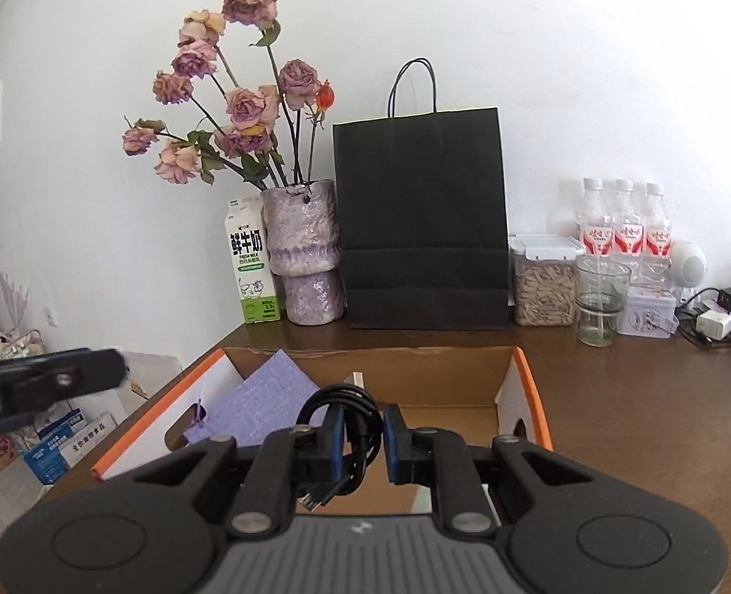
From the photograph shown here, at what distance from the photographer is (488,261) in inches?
20.60

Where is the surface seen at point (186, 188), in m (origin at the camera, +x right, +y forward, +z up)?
(-0.406, 0.763, 0.253)

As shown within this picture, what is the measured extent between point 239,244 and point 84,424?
1400 millimetres

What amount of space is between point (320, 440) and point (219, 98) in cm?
79.2

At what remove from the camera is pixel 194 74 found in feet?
1.37

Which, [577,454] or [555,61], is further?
[555,61]

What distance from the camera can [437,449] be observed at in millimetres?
85

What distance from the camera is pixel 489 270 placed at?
52.7cm

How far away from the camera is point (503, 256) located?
51.2 cm

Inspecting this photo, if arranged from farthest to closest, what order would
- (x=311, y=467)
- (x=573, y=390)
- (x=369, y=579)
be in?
(x=573, y=390) > (x=311, y=467) > (x=369, y=579)

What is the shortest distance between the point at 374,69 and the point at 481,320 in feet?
1.54

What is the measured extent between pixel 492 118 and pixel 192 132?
1.543ft

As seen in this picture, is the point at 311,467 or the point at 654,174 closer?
the point at 311,467

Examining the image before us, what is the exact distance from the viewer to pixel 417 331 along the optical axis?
1.922 ft

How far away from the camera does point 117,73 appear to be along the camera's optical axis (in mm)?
711

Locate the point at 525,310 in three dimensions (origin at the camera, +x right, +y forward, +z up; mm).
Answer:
(246, 538, -18)

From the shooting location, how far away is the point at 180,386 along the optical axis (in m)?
0.34
